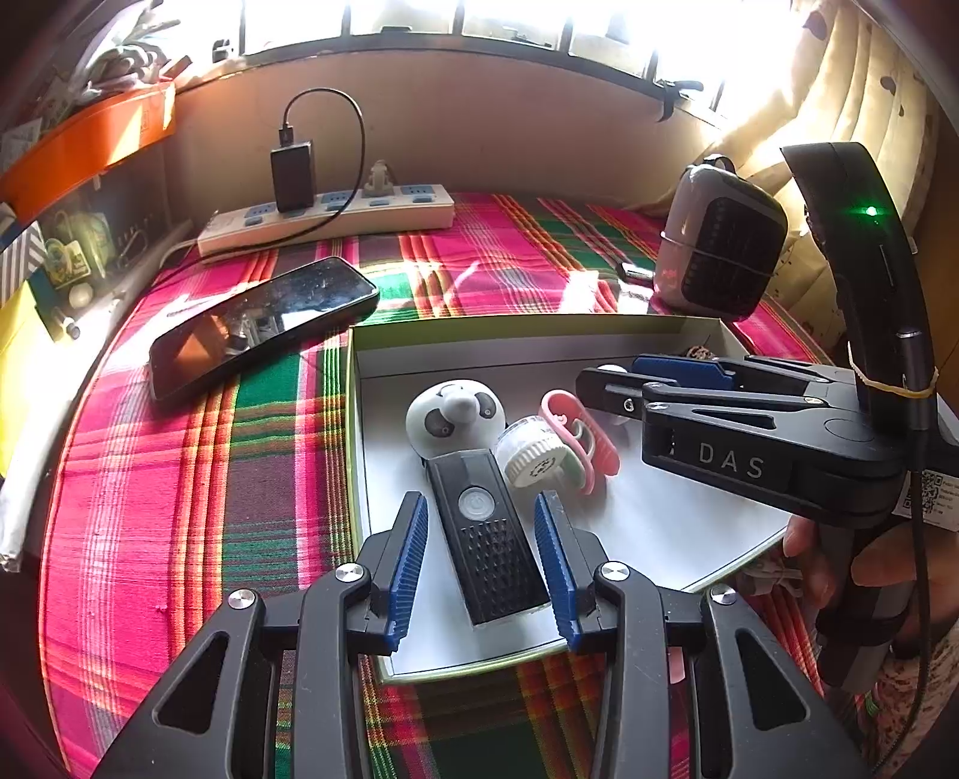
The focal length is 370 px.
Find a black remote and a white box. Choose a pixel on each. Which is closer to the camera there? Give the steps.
Black remote: at (488, 539), depth ≈ 11.9 cm
White box: at (688, 539), depth ≈ 14.8 cm
Compare the depths: 11.9 < 14.8
Closer to the camera: black remote
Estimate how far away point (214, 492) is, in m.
0.14
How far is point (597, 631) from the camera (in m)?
0.06
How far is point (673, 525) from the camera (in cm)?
15.3
